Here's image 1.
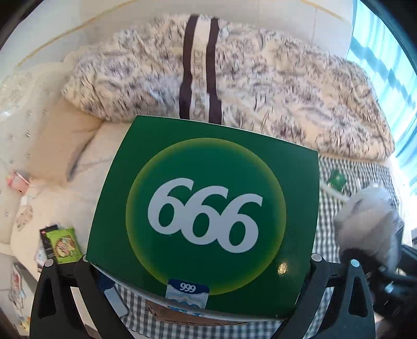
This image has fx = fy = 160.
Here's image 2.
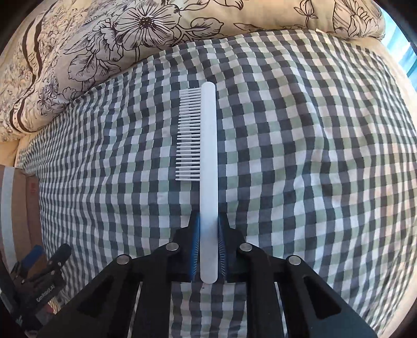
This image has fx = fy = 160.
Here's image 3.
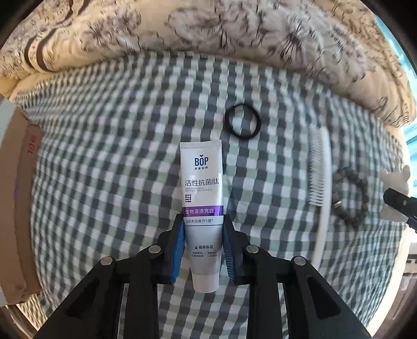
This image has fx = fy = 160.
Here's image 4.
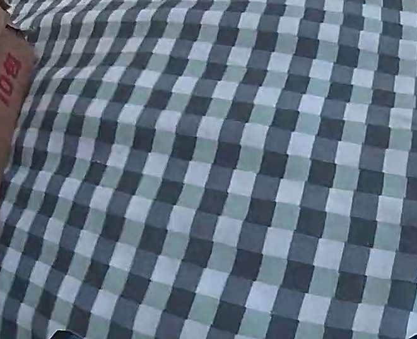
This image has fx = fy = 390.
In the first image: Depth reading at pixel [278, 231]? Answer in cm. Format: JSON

{"estimate_cm": 6.3}

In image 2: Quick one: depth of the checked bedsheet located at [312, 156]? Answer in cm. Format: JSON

{"estimate_cm": 11.7}

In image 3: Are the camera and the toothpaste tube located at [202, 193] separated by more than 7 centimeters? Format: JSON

{"estimate": true}

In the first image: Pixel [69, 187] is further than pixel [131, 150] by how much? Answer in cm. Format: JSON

{"estimate_cm": 33.3}

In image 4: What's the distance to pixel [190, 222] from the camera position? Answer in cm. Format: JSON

{"estimate_cm": 16.0}

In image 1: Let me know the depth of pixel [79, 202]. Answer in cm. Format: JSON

{"estimate_cm": 38.4}

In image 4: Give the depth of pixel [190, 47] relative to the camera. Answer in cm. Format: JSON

{"estimate_cm": 19.6}

